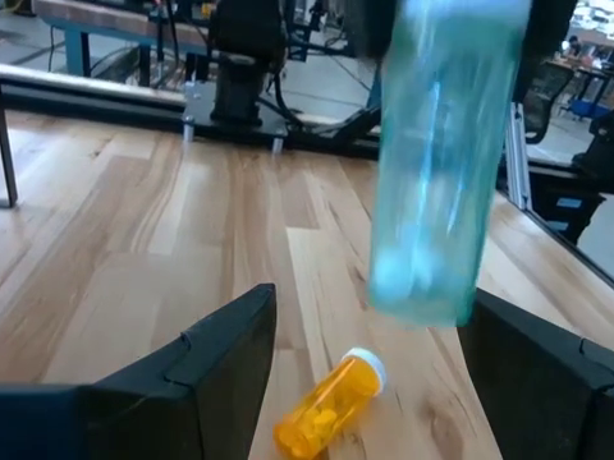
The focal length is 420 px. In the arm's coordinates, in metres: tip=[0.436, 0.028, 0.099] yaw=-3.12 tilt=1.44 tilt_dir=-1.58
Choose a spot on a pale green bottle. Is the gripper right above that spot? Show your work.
Pale green bottle: pixel (438, 166)
Spot straight below the gripper: (374, 305)
Gap right in the picture: about 0.002 m
Gap up in the picture: about -0.010 m (measured in the arm's xy plane; from this camera angle, the point appears above the landing spot)
Picture right, in the arm's axes = (cos(yaw), sin(yaw)) = (cos(-3.12), sin(-3.12)) = (-1.000, -0.022)
Picture up, in the arm's axes = (-sin(yaw), cos(yaw)) = (0.022, -1.000)
Move = gap right * picture right + gap up * picture up = 0.002 * (-1.000, -0.022) + (-0.010) * (0.022, -1.000) = (-0.002, 0.010) m
New position = tip + move = (0.436, 0.028) + (-0.002, 0.010) = (0.434, 0.038) m
Length of the move = sqrt((-0.002)^2 + 0.010^2) = 0.010 m
Lined up (within 0.02 m)? 0.010 < 0.02, so yes
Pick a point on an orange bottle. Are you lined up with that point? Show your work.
Orange bottle: pixel (333, 408)
Spot straight below the gripper: (374, 305)
Gap right in the picture: about 0.008 m (measured in the arm's xy plane; from this camera angle, the point appears left of the landing spot)
Gap up in the picture: about 0.053 m (measured in the arm's xy plane; from this camera angle, the point appears below the landing spot)
Picture right, in the arm's axes = (cos(yaw), sin(yaw)) = (cos(-3.12), sin(-3.12)) = (-1.000, -0.022)
Picture up, in the arm's axes = (-sin(yaw), cos(yaw)) = (0.022, -1.000)
Move = gap right * picture right + gap up * picture up = 0.008 * (-1.000, -0.022) + 0.053 * (0.022, -1.000) = (-0.007, -0.053) m
New position = tip + move = (0.436, 0.028) + (-0.007, -0.053) = (0.429, -0.025) m
Length of the move = sqrt((-0.007)^2 + (-0.053)^2) = 0.053 m
Lined up (within 0.02 m)? 0.053 >= 0.02, so no
